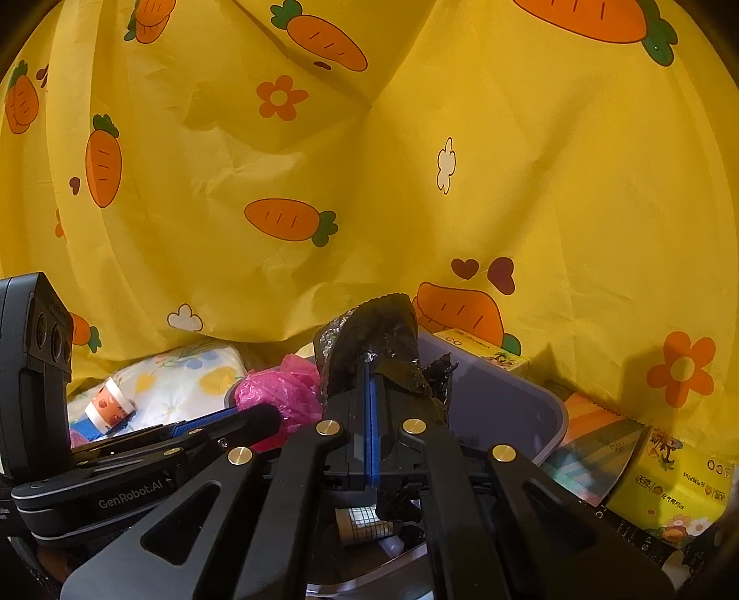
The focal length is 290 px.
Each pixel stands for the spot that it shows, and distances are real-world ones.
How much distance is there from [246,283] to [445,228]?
357 mm

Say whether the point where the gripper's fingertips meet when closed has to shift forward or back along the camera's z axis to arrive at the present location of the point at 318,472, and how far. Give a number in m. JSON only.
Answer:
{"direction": "back", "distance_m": 0.065}

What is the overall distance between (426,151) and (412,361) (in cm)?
32.5

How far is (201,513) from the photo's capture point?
4.8 cm

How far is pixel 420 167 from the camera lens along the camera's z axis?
36.9 cm

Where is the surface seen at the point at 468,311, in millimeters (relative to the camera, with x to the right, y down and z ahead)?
(147, 13, 400)

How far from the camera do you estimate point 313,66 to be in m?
0.339

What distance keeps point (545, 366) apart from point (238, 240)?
0.525 m

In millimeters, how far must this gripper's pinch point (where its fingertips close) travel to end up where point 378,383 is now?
24

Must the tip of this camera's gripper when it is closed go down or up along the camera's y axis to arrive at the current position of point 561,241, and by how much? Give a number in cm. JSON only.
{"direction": "up", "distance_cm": 9.8}

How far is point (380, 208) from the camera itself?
18.87 inches

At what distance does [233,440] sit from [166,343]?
0.459 meters

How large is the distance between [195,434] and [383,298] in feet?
0.362

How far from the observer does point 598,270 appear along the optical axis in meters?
0.207

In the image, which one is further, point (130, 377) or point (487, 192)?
point (130, 377)

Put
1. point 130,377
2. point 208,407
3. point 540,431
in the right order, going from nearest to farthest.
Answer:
point 540,431 → point 208,407 → point 130,377

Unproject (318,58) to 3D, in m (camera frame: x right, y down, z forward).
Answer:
(-0.079, -0.388, 0.326)

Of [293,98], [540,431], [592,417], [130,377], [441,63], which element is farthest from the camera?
[130,377]

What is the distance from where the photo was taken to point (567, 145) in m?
0.182

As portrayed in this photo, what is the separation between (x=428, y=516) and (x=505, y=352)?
35.4cm

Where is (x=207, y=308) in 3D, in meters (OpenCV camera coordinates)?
(-0.278, 0.010, 0.443)

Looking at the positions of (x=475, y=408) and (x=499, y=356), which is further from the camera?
(x=499, y=356)

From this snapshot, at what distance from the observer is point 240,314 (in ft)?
1.590

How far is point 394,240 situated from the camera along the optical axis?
19.21 inches

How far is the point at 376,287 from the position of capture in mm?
552

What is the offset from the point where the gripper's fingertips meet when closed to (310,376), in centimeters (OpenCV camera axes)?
(-3.5, 0.8, 3.5)

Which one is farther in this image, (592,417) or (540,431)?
(592,417)
